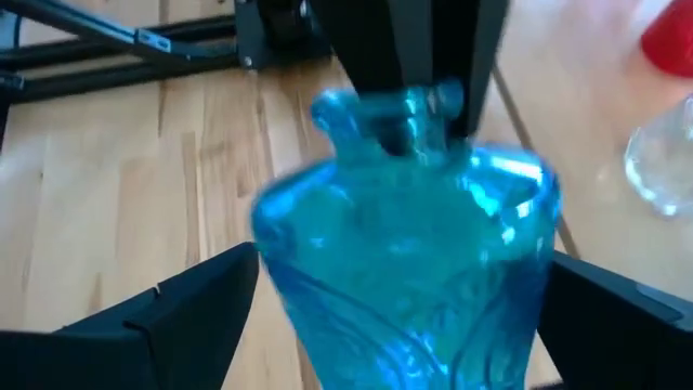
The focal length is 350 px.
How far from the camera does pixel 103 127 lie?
0.425 m

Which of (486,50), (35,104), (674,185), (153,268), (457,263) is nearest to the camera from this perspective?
(457,263)

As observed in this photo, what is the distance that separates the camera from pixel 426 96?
2.80 inches

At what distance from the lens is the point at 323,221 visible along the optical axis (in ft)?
0.202

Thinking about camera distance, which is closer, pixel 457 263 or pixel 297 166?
pixel 457 263

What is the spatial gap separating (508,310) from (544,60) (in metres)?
0.272

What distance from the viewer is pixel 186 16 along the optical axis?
0.485m

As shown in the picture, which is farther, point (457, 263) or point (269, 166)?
point (269, 166)

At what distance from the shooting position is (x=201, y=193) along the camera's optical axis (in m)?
0.393

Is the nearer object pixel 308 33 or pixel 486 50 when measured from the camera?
pixel 486 50

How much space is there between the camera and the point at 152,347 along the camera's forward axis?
0.058 meters

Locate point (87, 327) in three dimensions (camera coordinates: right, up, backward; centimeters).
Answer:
(-4.3, -2.2, -5.7)

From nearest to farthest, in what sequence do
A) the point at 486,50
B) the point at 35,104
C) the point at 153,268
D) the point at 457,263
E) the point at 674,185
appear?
the point at 457,263 < the point at 486,50 < the point at 674,185 < the point at 153,268 < the point at 35,104

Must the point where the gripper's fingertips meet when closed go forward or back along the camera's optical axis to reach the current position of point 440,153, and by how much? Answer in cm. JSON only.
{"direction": "back", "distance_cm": 3.9}

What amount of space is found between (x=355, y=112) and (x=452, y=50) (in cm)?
2.8

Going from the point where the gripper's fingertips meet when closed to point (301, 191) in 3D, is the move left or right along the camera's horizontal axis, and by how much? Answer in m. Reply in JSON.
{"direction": "left", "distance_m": 0.021}

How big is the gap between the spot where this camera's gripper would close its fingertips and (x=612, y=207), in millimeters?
199

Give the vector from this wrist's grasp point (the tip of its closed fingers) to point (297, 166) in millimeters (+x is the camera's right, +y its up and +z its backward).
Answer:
(-74, 51, -294)

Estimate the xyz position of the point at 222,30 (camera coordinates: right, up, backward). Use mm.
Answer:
(-171, 215, -458)

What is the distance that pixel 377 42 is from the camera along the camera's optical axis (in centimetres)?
6.9

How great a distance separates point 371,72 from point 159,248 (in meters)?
0.373

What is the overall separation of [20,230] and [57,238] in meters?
0.045

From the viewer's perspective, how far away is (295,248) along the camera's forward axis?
6.2 centimetres

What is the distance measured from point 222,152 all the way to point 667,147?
0.397 m

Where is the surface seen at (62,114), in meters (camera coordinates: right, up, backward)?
(-0.362, 0.100, -0.433)

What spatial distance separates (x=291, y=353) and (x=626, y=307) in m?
0.316

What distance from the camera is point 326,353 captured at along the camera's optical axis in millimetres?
67
